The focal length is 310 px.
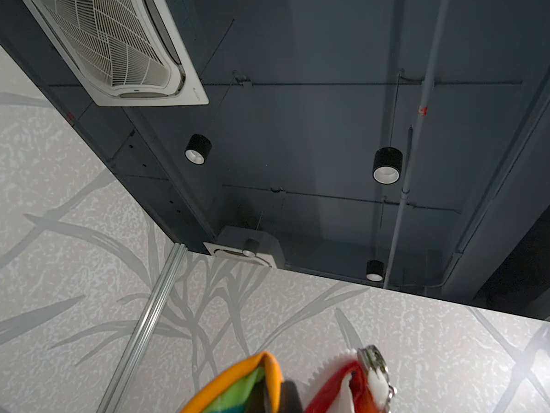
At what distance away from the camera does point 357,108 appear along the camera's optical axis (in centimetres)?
278.9

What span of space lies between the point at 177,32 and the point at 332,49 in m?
1.25

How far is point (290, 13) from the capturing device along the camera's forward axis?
2.35 meters

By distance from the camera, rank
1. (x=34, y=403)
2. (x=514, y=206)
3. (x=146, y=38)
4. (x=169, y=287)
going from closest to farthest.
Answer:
(x=34, y=403) → (x=169, y=287) → (x=146, y=38) → (x=514, y=206)

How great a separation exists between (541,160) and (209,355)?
2399 millimetres

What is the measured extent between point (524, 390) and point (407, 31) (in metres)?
2.25

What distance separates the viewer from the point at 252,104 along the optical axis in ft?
10.09

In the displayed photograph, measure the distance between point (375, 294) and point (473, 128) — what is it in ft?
8.08

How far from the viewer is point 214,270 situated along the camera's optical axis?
34.38 inches

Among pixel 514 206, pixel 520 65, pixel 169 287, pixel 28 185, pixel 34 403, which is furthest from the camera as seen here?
pixel 514 206

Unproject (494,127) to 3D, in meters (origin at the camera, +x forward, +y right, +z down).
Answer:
(2.536, 1.781, -0.593)

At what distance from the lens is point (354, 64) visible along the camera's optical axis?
2507 mm

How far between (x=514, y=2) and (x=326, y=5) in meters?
1.15

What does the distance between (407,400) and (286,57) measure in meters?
2.51

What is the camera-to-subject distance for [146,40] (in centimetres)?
180.6

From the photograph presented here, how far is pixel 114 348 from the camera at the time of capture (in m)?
0.73

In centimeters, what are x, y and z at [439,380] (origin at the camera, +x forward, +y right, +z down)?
(62.4, 34.0, 33.7)

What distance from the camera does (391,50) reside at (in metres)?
2.35

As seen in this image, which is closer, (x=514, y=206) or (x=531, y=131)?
(x=531, y=131)

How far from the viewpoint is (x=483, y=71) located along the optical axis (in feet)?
7.41

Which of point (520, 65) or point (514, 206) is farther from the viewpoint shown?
point (514, 206)

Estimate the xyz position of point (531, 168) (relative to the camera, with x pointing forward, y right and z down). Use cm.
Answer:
(211.3, 174.4, -23.5)

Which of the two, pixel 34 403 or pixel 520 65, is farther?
pixel 520 65
